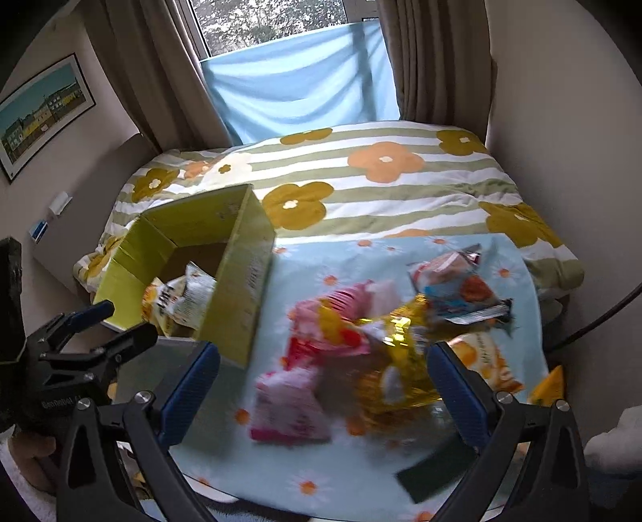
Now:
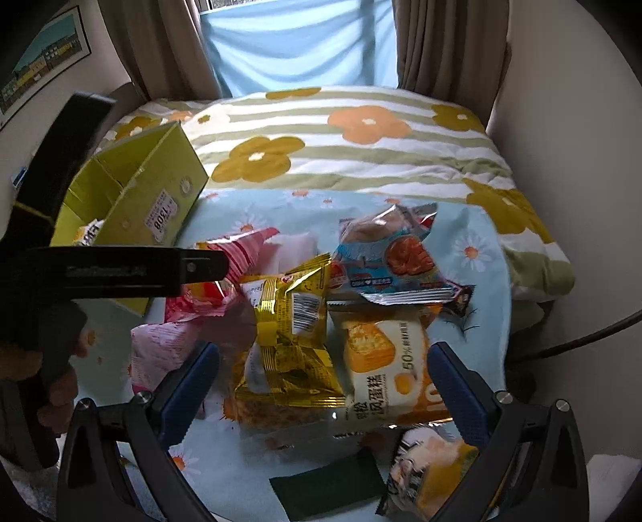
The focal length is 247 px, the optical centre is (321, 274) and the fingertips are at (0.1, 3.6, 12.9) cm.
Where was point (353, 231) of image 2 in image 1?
[433, 276]
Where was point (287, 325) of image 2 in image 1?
[412, 349]
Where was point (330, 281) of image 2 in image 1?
[425, 314]
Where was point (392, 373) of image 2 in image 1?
[478, 367]
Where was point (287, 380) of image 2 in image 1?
[417, 387]
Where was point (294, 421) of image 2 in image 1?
[411, 420]
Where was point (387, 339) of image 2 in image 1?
[469, 346]
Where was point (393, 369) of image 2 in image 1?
[478, 365]
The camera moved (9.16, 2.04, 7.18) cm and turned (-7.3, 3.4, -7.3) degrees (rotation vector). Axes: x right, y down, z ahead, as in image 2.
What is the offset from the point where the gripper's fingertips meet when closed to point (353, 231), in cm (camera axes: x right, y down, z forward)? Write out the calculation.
In image 1: (433, 276)
Lens distortion: too large to triangulate
Depth by eye ≈ 20.7 cm
Right of the camera = (x - centre x) · depth / focal length = (353 - 321) · 20.7 / 247 = 2.7 cm
Down from the camera = (y - centre y) · depth / focal length = (231 - 274) · 20.7 / 247 = -3.6 cm
Offset = (right, down, depth) - fingertips = (2.7, -3.6, 20.7) - (0.1, 3.6, 12.9) = (2.6, -7.2, 7.8) cm
Between the fingers? no
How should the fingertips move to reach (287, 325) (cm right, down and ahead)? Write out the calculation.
In image 1: (412, 349)
Lens distortion: too large to triangulate
Depth by eye ≈ 16.3 cm
Right of the camera = (x - centre x) · depth / focal length = (287 - 321) · 16.3 / 247 = -2.2 cm
Down from the camera = (y - centre y) · depth / focal length = (325 - 274) · 16.3 / 247 = 3.4 cm
Offset = (right, down, depth) - fingertips = (-2.2, 3.4, 16.3) - (0.1, 3.6, 12.9) = (-2.3, -0.2, 3.4) cm
Between the fingers? no
